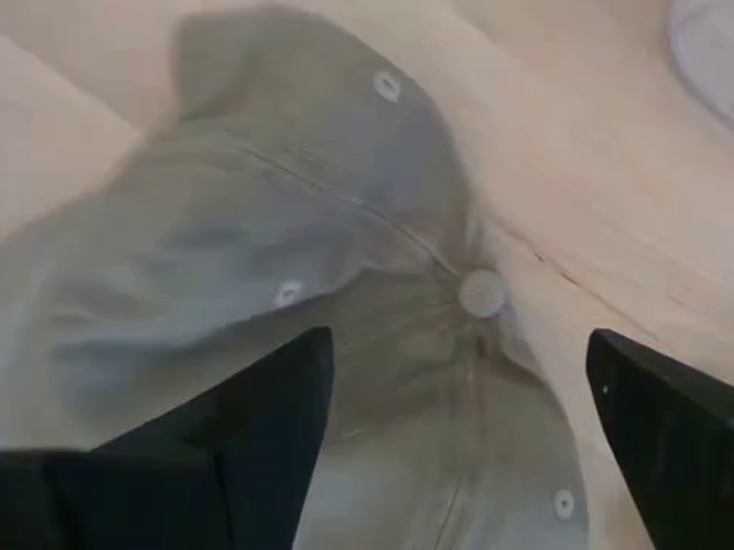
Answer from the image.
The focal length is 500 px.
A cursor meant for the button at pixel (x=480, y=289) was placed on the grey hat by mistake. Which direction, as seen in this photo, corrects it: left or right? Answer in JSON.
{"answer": "right"}
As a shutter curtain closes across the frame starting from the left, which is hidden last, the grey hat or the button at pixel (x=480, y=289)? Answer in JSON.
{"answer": "the button"}
